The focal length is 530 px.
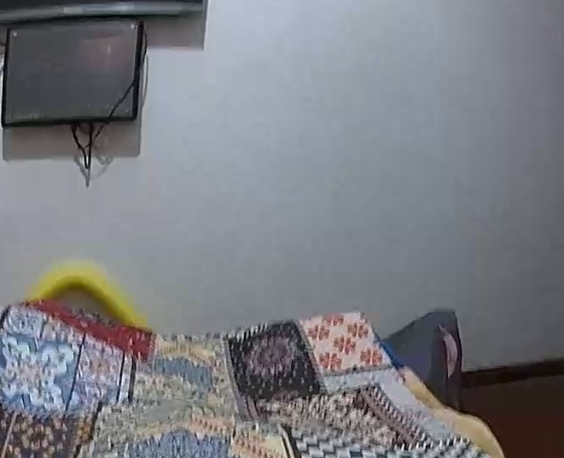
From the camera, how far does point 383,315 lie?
1.75 meters

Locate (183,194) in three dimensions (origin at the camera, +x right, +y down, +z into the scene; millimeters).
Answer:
(-285, -107, 1517)

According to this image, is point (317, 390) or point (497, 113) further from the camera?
point (497, 113)

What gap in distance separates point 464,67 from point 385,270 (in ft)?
2.50

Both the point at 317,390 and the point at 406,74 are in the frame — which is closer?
the point at 317,390

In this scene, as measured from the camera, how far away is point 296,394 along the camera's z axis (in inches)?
31.14

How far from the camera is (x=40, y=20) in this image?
1284 millimetres

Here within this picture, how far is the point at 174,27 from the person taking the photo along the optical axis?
4.701 ft

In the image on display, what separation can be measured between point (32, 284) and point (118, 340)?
0.76m

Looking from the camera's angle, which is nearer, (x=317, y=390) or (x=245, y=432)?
(x=245, y=432)

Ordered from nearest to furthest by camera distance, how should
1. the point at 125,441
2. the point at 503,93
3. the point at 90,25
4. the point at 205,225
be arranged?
1. the point at 125,441
2. the point at 90,25
3. the point at 205,225
4. the point at 503,93

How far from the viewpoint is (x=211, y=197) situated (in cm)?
153.8

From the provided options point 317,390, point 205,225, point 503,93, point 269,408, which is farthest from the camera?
point 503,93

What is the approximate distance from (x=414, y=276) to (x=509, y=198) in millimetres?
486

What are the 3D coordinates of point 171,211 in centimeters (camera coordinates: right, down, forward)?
(-32.0, -5.6, 151.4)

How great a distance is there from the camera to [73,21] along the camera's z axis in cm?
130.0

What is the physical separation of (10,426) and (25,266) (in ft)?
3.17

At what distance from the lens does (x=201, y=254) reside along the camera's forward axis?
1556 mm

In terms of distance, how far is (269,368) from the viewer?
853mm

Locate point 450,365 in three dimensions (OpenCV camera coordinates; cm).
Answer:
(52.1, 41.0, 151.7)

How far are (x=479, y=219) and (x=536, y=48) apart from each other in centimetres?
71.6

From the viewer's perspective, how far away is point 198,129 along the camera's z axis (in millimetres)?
1497

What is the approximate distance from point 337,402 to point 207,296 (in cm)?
87.4
